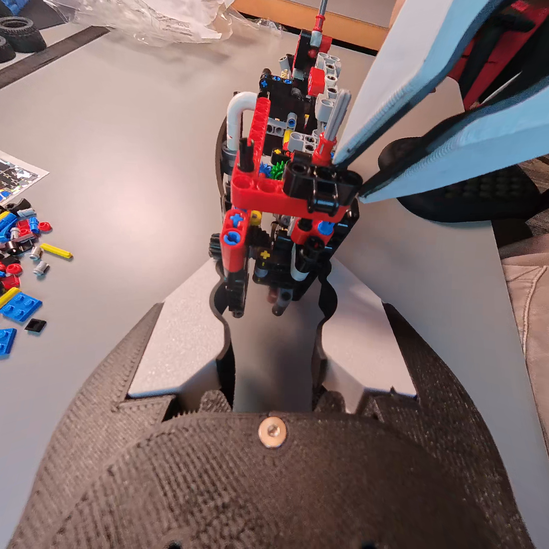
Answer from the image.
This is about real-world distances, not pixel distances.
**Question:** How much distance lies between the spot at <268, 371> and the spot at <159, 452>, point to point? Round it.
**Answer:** 12 cm

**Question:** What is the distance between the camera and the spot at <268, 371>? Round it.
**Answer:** 16 cm

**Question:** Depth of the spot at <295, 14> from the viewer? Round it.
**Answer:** 43 cm

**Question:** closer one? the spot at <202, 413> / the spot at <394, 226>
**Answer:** the spot at <202, 413>

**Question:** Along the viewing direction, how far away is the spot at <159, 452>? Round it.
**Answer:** 5 cm

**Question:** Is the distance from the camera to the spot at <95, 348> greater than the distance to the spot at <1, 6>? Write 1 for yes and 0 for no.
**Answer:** 0

